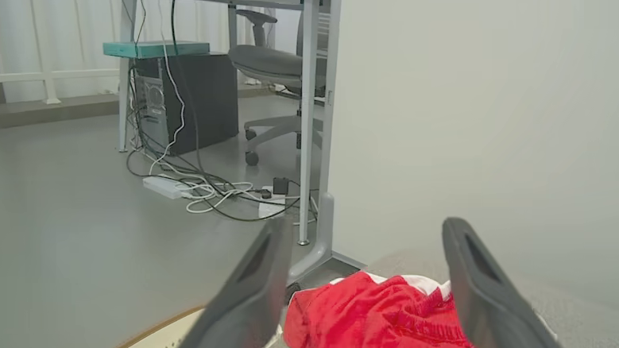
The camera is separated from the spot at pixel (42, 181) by 1.98 m.
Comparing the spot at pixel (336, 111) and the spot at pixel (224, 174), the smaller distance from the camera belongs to the spot at pixel (336, 111).
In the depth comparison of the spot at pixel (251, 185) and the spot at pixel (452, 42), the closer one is the spot at pixel (452, 42).
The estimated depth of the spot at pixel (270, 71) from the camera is 1.89 m.
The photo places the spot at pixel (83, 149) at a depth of 2.38 m.
